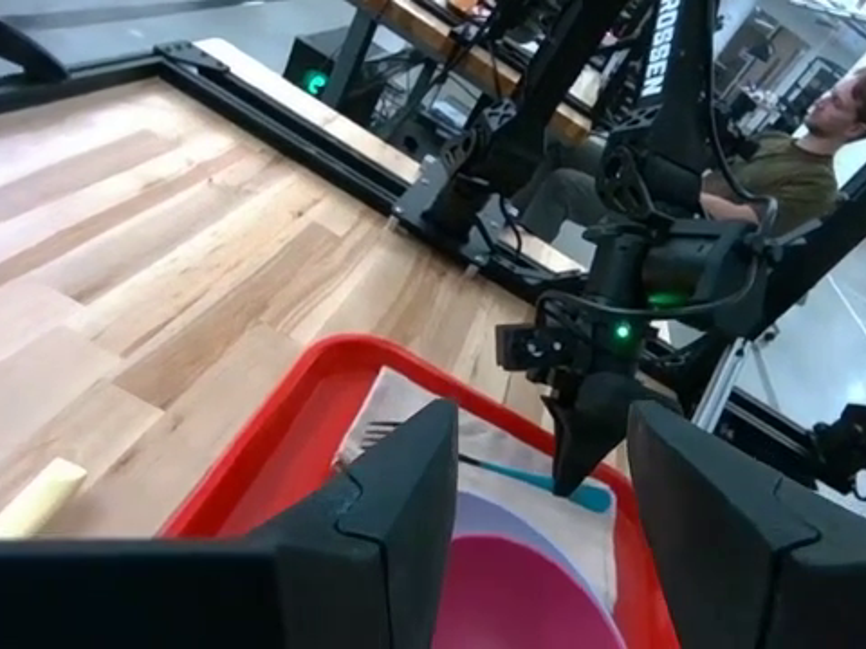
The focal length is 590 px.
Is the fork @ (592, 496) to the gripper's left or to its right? right
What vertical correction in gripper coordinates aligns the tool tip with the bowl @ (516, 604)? down: 209mm
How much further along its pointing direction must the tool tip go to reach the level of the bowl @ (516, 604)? 165mm
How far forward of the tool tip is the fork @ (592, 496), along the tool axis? 335mm
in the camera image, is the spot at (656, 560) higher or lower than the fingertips lower
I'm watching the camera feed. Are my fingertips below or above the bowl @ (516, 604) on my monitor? above
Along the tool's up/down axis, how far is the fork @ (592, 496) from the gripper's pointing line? down: 257mm
